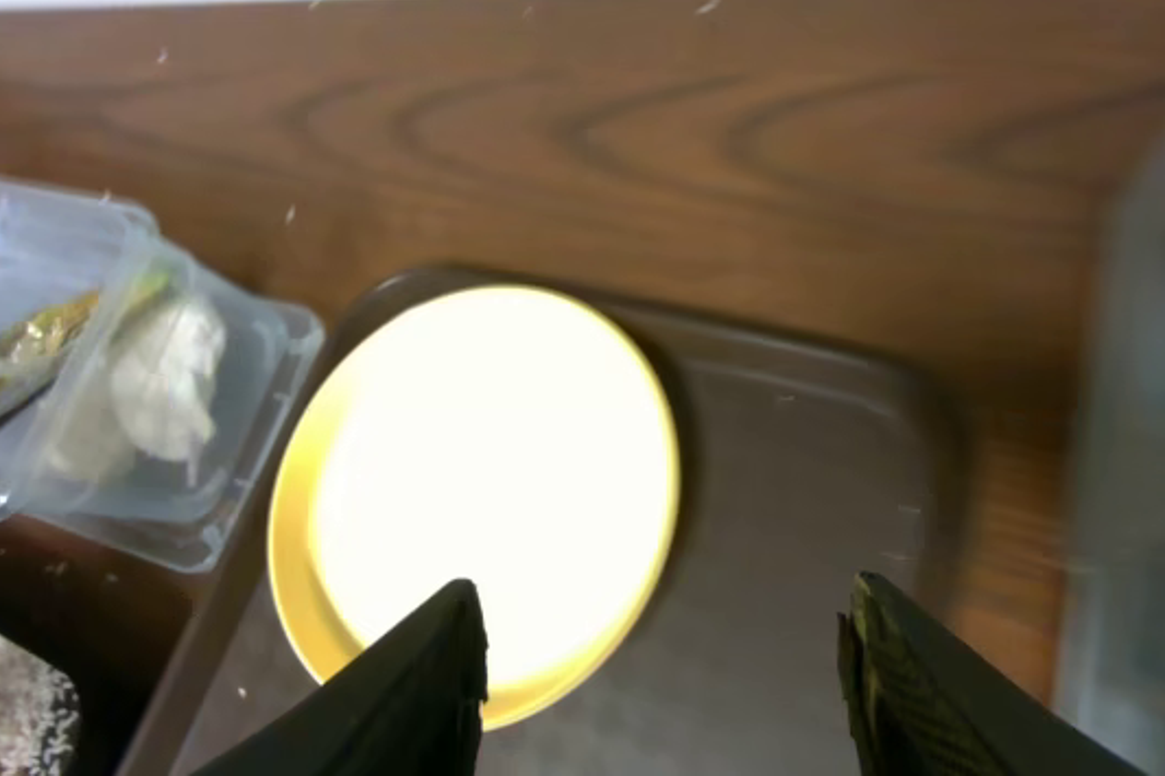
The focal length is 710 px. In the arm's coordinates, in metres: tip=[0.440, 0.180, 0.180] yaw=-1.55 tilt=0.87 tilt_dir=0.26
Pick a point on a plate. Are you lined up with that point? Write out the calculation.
Plate: at (479, 466)
Where the gripper would land, going straight down: (788, 669)
Offset right in the picture ≈ -0.127 m
Offset up in the picture ≈ 0.083 m
Picture right, in the arm's axes = (cos(yaw), sin(yaw)) = (cos(-1.55), sin(-1.55)) = (0.021, -1.000)
Picture up, in the arm's axes = (-sin(yaw), cos(yaw)) = (1.000, 0.021)
Move = offset right · picture right + offset up · picture up = -0.127 · (0.021, -1.000) + 0.083 · (1.000, 0.021) = (0.080, 0.129) m
New position = tip + move = (0.440, 0.180) + (0.080, 0.129) = (0.520, 0.309) m
Distance to move = √(0.080² + 0.129²) = 0.152 m
Lined up (within 0.02 m)? 0.152 ≥ 0.02, so no
